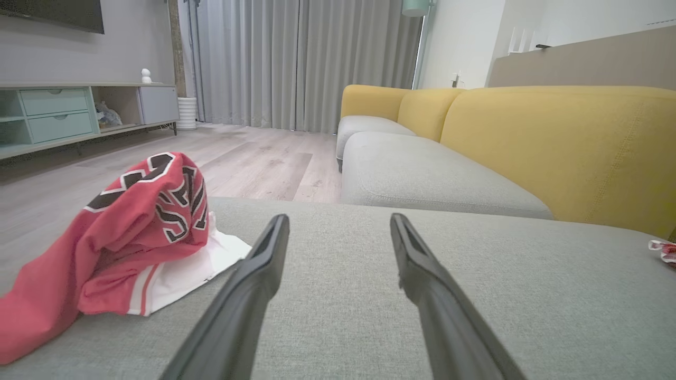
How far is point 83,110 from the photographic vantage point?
5.298 ft

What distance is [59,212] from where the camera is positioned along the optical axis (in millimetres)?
1070

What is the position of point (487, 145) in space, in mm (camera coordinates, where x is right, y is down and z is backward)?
(662, -251, -1136)

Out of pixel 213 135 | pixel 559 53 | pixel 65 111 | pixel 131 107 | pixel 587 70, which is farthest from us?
pixel 213 135

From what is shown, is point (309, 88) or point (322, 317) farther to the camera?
point (309, 88)

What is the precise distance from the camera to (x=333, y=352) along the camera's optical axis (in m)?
0.207

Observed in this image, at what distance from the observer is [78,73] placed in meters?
1.871

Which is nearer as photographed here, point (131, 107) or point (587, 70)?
point (587, 70)

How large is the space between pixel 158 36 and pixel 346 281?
3614 millimetres

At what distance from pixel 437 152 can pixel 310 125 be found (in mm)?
2851

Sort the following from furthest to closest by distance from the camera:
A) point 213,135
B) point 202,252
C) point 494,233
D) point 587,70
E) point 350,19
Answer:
point 350,19
point 213,135
point 587,70
point 494,233
point 202,252

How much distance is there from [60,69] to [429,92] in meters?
2.737

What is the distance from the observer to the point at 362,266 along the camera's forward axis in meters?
0.305

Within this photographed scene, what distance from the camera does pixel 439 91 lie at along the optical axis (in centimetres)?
186.1

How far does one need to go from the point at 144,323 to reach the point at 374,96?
2.867m

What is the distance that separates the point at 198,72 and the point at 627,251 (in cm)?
422.5

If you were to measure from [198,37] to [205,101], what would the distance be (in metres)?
0.786

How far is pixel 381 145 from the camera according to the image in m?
1.136

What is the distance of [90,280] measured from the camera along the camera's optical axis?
0.207 meters

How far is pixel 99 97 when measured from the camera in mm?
2064

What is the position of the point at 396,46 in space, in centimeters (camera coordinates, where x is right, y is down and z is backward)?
(76.2, -203.7, -333.6)

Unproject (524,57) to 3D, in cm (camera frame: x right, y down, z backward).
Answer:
(103.9, -80.6, -139.8)

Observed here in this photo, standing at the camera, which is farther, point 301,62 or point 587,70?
point 301,62
